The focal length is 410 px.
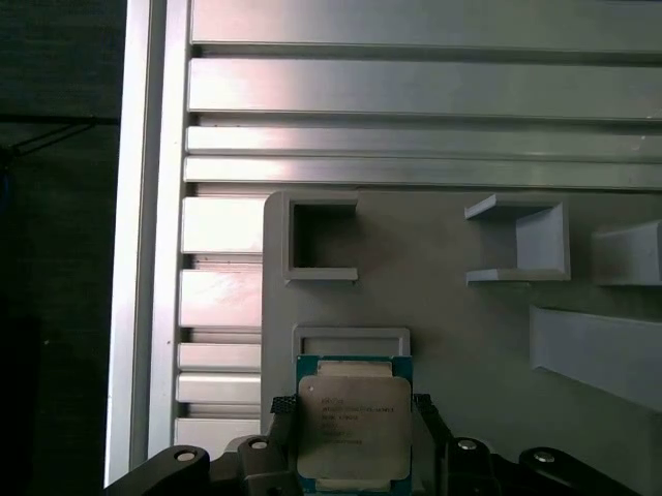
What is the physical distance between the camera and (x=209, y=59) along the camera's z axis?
231mm

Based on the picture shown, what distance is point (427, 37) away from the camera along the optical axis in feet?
0.762

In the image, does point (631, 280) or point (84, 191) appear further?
point (84, 191)

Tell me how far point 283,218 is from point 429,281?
8.7 centimetres

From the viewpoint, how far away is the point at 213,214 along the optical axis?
22.6 cm

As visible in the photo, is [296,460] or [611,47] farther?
[611,47]

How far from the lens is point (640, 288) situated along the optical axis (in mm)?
218

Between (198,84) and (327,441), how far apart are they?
197 mm

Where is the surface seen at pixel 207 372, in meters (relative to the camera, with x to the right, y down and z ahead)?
(-0.066, 0.065, 0.222)

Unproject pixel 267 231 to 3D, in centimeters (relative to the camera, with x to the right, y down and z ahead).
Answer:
(-3.3, -1.1, 22.0)

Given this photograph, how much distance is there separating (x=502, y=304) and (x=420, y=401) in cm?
9.0

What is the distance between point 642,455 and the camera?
212mm

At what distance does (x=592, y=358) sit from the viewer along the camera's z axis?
168 mm

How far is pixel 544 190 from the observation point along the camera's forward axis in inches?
8.93

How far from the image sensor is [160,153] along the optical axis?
0.748 ft

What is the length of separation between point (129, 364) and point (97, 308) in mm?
975

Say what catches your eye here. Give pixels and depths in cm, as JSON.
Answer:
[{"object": "slatted aluminium table", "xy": [414, 84], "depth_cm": 23.0}, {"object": "pale grey moulded fixture plate", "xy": [476, 342], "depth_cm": 21.5}, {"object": "cpu", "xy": [354, 424], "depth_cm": 15.2}]
